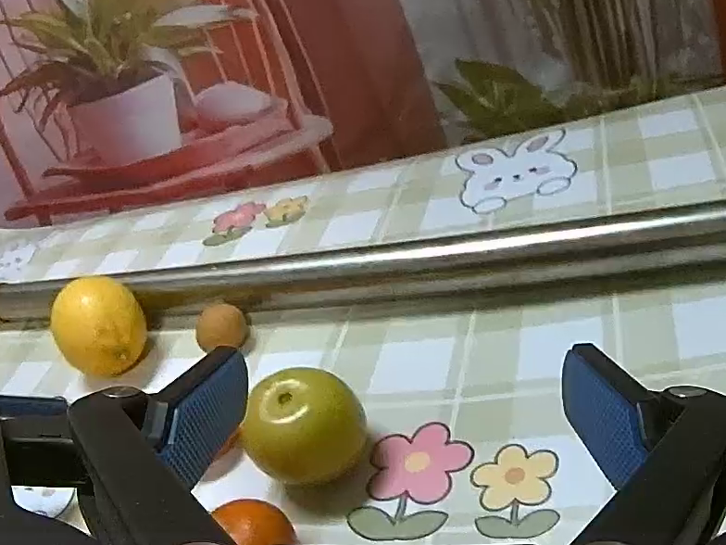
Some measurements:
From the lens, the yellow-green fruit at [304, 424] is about 0.23 m away.
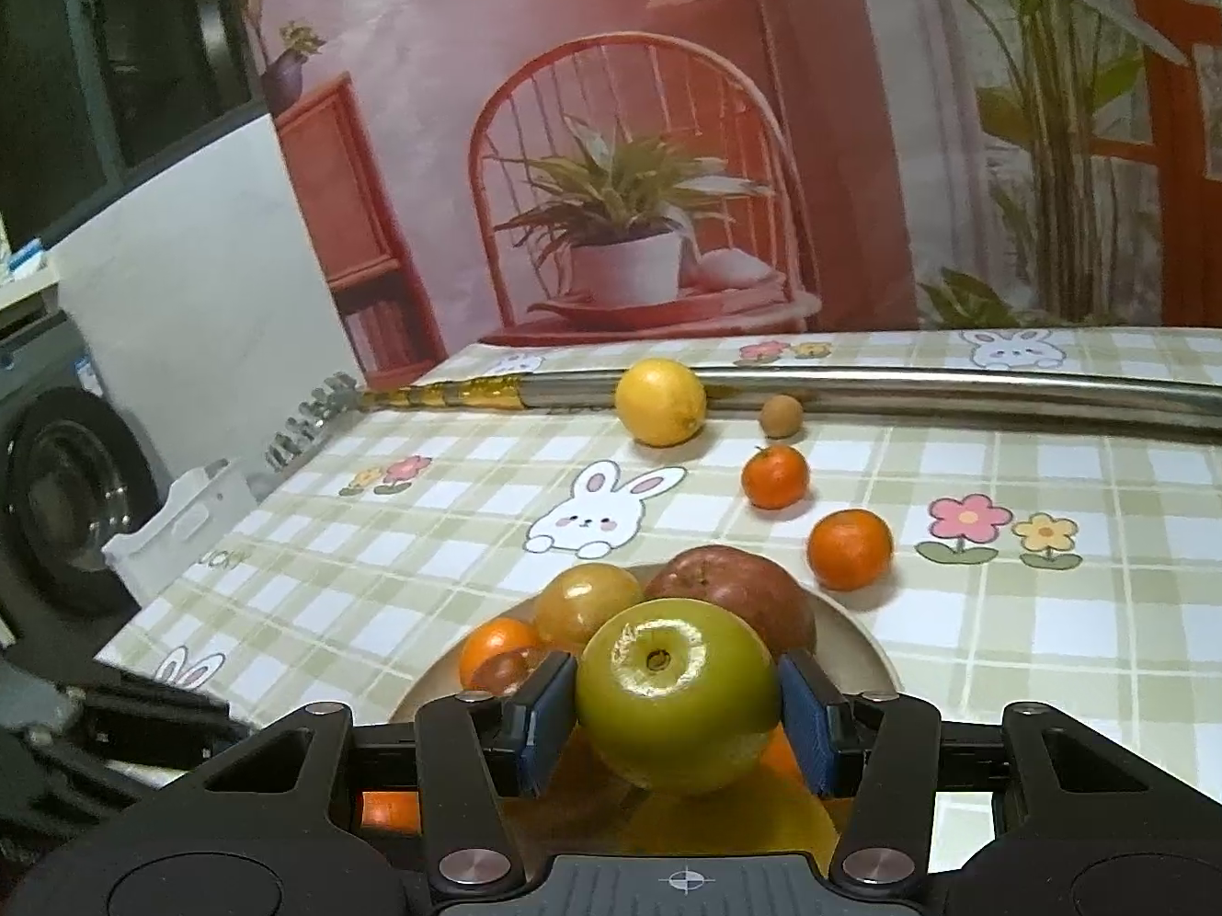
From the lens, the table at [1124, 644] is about 0.22 m away.
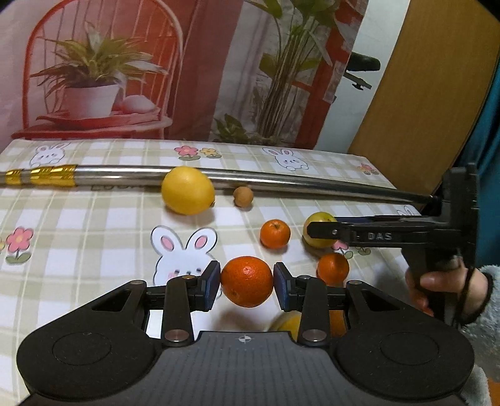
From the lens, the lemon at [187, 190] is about 0.24 m away.
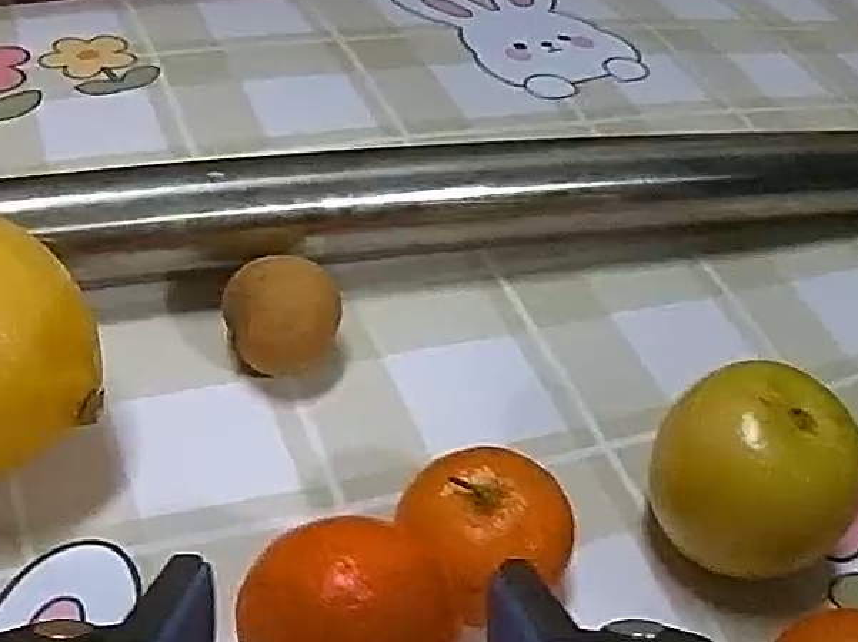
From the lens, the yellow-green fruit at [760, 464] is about 0.19 m away.
